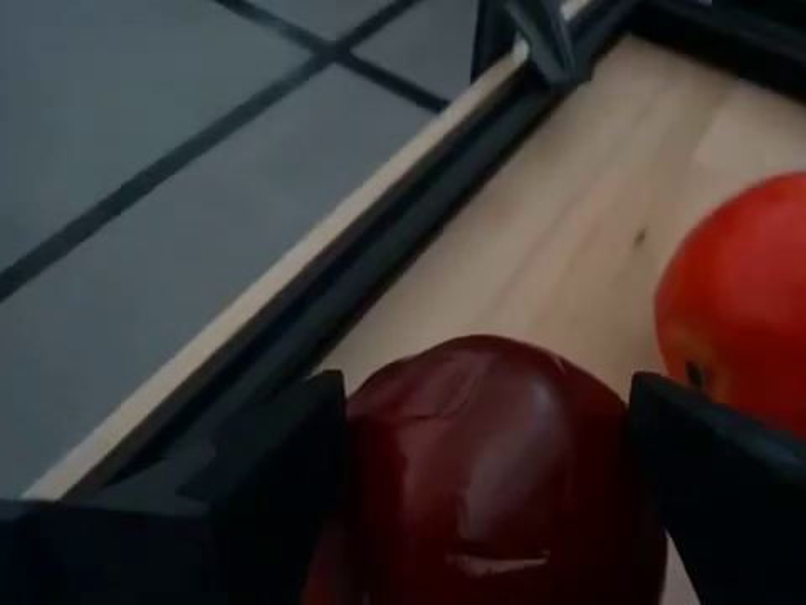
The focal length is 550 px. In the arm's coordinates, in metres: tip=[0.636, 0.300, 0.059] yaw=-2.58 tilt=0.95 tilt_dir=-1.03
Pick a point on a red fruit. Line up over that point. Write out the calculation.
Red fruit: pixel (504, 518)
Going straight down, the gripper lands at: (497, 403)
Offset right in the image ≈ -0.002 m
Offset up in the image ≈ -0.025 m
Image right, in the arm's axes = (cos(yaw), sin(yaw)) = (cos(-2.58), sin(-2.58)) = (-0.846, -0.533)
Image up, in the arm's axes = (-sin(yaw), cos(yaw)) = (0.533, -0.846)
Move = offset right × image right + offset up × image up = -0.002 × (-0.846, -0.533) + (-0.025) × (0.533, -0.846) = (-0.012, 0.022) m
Goal = tip + move = (0.636, 0.300) + (-0.012, 0.022) = (0.624, 0.322) m
Distance to move = √((-0.012)² + 0.022²) = 0.025 m
Lined up already (within 0.02 m)? 0.025 ≥ 0.02, so no
